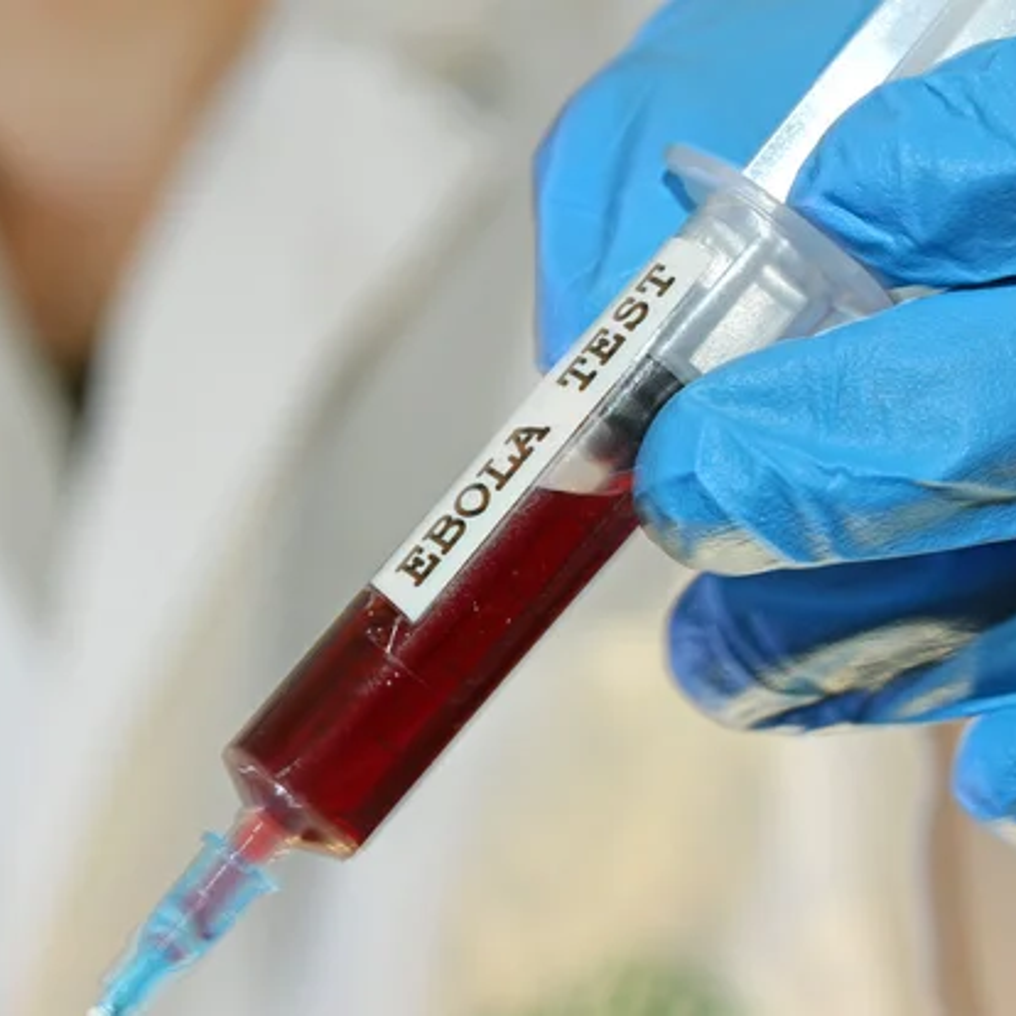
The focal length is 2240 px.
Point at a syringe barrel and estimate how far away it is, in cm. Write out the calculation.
Pixel: (531, 516)
Endpoints: (276, 815), (791, 212)
Size in the image = √((791 − 276)² + (815 − 212)²) = 793 px
Actual size ≈ 6.8 cm
Distance from the camera = focal length × actual size / size in the image = 2240 × 6.8 / 793 = 19.2 cm
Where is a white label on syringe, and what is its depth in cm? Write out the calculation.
Pixel: (536, 433)
Endpoints: (393, 604), (698, 246)
Size in the image = √((698 − 393)² + (604 − 246)²) = 470 px
Actual size ≈ 4.0 cm
Distance from the camera = focal length × actual size / size in the image = 2240 × 4.0 / 470 = 19.1 cm
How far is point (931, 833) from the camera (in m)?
0.28
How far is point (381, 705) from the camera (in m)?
0.19
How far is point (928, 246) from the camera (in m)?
0.20
